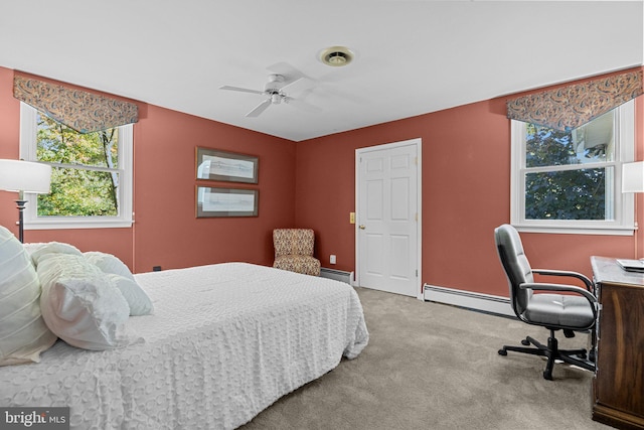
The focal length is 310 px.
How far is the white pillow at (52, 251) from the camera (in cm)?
154.9
